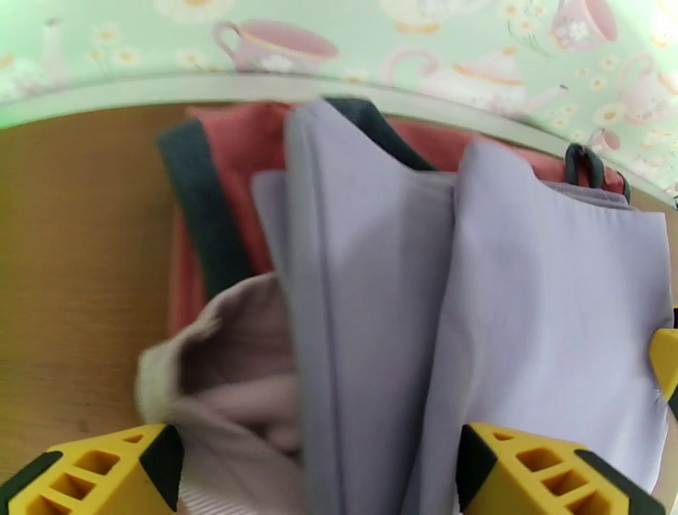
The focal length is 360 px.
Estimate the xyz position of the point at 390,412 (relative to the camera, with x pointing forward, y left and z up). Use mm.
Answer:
(86, -18, -37)

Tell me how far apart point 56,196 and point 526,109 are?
0.964 ft

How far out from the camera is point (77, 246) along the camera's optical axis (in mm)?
119

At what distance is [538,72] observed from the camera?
171 mm

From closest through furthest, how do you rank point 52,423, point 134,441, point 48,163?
point 134,441
point 52,423
point 48,163

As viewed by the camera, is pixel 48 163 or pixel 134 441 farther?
pixel 48 163

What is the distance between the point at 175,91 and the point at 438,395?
168 mm

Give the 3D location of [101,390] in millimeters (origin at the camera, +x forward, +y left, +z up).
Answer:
(111, 85, -47)

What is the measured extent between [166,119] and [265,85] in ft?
0.175

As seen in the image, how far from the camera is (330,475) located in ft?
0.263

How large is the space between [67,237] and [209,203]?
0.233ft

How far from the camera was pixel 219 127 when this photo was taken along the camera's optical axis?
0.110 m

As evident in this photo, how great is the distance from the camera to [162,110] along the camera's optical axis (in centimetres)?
14.0

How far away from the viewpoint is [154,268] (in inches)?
4.98

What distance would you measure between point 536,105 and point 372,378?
238mm

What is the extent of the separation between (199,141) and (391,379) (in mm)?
94

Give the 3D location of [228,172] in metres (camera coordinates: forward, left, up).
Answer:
(0.111, 0.030, 0.031)

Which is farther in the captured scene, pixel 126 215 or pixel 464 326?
pixel 126 215

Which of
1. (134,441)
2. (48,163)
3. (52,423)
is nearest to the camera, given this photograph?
(134,441)

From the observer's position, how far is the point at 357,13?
13.7 centimetres

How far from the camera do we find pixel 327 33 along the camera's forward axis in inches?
5.85

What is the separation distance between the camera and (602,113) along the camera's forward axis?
0.201m

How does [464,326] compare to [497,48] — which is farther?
[497,48]
